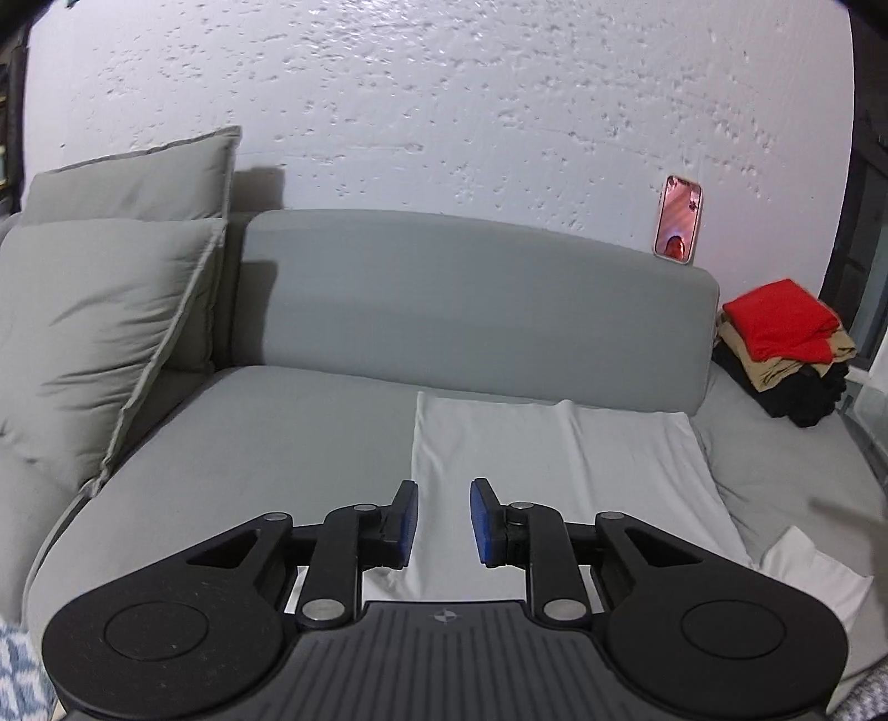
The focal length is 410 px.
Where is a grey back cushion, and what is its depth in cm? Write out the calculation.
Position in the image: (439, 301)
Edge pixels: (466, 390), (486, 221)
Size in pixels = √((486 − 466)² + (390 − 221)²) = 170 px
Physical size ≈ 27.0 cm
Depth = focal length × physical size / size in pixels = 410 × 27.0 / 170 = 65.1 cm
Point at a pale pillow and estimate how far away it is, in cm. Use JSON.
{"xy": [97, 299], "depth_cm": 43.5}
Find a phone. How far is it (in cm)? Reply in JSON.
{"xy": [682, 196], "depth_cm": 59.5}
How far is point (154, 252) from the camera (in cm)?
47.6
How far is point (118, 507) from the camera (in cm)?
35.0
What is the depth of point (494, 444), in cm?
51.9
